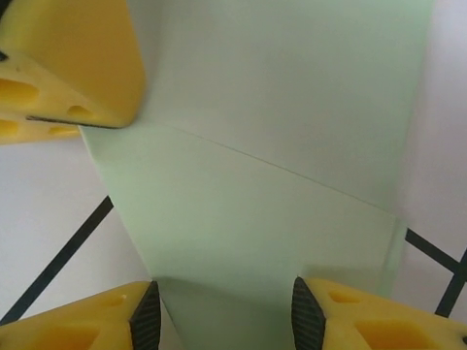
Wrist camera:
What horizontal-and-vertical displacement aligns the gripper with the thin pale mint-green paper sheet near (250, 178)?

Right: 0.3 inches, then up: 0.5 inches.

how far forward must the claw go to be level with the thin pale mint-green paper sheet near (250, 178)
A. 0.6 inches
B. 1.0 inches
C. 1.5 inches
D. 2.5 inches

C.

